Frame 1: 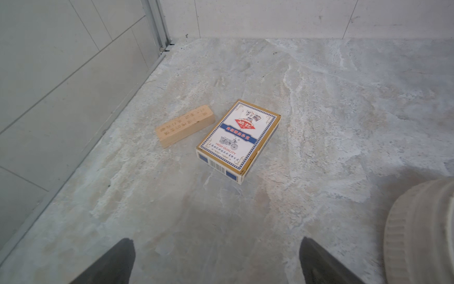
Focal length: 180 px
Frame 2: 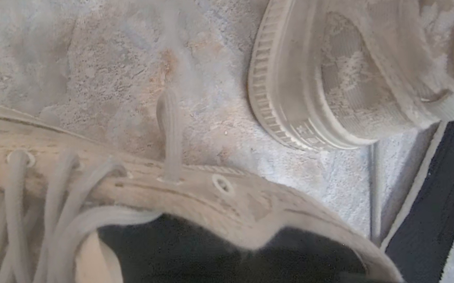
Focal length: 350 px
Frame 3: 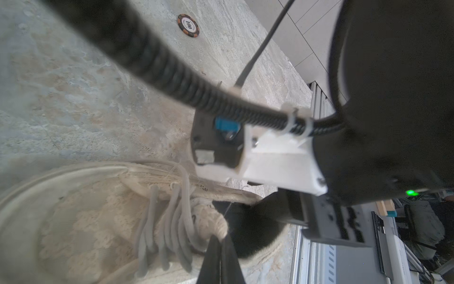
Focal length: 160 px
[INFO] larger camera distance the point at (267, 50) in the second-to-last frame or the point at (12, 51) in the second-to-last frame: The point at (267, 50) in the second-to-last frame.
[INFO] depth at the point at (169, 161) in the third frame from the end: 19 centimeters.
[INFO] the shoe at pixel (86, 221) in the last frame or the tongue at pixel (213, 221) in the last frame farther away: The shoe.
